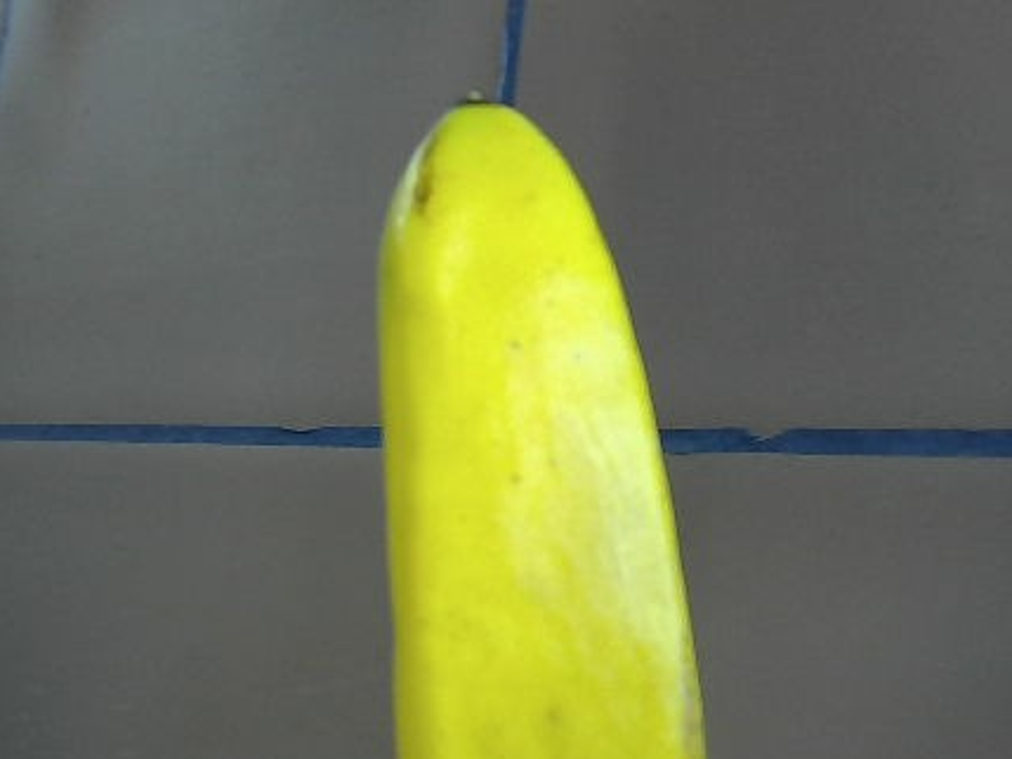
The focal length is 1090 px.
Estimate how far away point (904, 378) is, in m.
0.396
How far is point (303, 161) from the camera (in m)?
0.568
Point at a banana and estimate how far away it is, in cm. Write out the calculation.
Location: (550, 746)
Edges: (392, 606), (684, 592)
Size in the image = sqrt((684 - 392)**2 + (606 - 592)**2) = 292 px
Physical size ~ 3.2 cm
Depth = focal length * physical size / size in the image = 1090 * 3.2 / 292 = 11.9 cm
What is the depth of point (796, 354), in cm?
41.8
